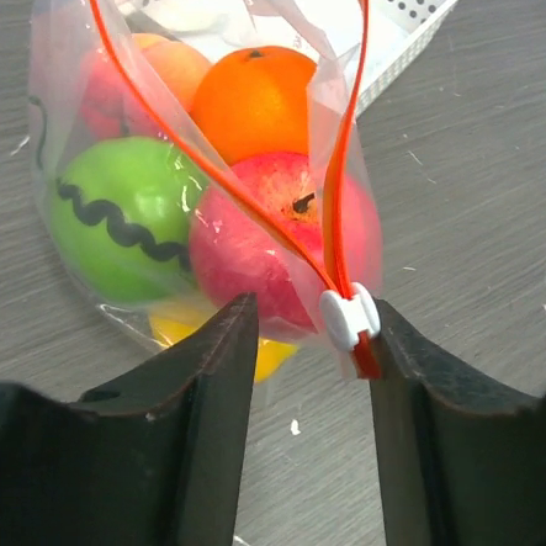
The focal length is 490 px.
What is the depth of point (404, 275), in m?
0.38
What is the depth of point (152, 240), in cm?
19.4
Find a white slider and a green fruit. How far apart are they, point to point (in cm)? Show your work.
White slider: at (354, 317), depth: about 11.9 cm
Green fruit: at (126, 197), depth: about 19.5 cm
Gap across the image: about 9.4 cm
Depth gap = 19.5 - 11.9 = 7.6 cm
Distance = sqrt(gap across the image^2 + depth gap^2) = sqrt(9.4^2 + 7.6^2) = 12.1 cm
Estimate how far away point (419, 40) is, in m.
0.42
